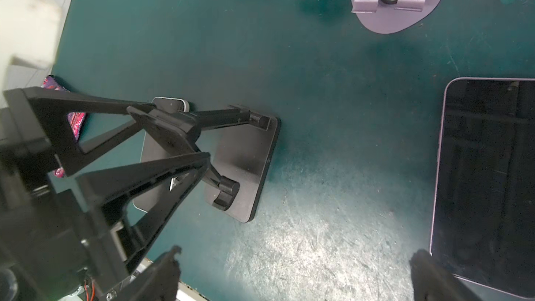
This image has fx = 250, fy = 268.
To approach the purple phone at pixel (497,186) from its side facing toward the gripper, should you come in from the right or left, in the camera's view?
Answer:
left
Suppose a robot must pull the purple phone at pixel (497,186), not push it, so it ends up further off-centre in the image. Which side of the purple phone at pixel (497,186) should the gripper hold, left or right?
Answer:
right
